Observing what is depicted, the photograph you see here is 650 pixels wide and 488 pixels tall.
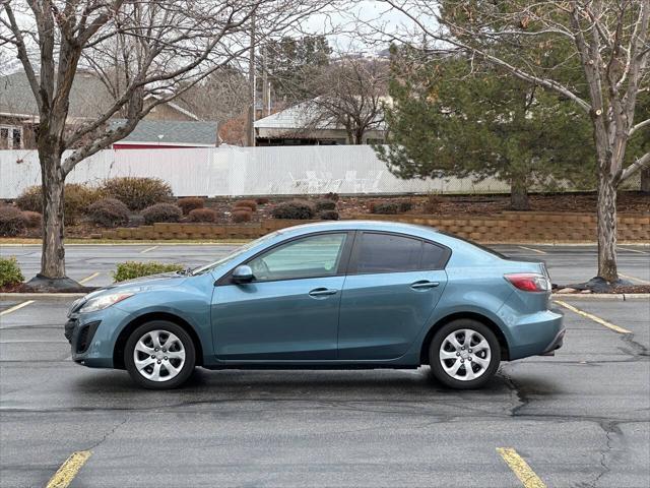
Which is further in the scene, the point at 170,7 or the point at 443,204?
the point at 443,204

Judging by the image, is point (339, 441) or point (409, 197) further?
point (409, 197)

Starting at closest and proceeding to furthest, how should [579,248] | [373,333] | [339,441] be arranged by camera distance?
1. [339,441]
2. [373,333]
3. [579,248]

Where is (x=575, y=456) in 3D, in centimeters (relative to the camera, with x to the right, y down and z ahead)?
(173, 147, 564)

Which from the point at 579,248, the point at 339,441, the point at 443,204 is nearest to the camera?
the point at 339,441

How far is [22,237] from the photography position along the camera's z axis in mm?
28609

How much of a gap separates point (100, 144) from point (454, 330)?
924 cm

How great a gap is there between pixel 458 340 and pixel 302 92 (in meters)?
10.3

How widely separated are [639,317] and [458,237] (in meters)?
5.27

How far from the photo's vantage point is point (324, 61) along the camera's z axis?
19625 millimetres

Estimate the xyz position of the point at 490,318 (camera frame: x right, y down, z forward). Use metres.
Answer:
(1.49, 0.67, 7.36)

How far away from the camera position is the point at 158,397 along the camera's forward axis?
7227mm

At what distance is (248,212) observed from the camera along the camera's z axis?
2983 cm

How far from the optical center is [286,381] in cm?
788

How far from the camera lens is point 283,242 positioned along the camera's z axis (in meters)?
7.50

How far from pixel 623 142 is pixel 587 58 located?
1602 millimetres

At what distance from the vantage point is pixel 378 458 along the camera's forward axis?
5.59 meters

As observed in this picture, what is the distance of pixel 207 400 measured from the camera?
23.5 ft

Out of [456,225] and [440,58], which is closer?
[440,58]

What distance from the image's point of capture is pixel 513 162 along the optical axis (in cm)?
2481

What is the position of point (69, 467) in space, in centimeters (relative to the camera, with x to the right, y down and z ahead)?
(-170, 148, 543)

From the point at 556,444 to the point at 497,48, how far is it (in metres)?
14.5

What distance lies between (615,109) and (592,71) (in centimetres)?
77
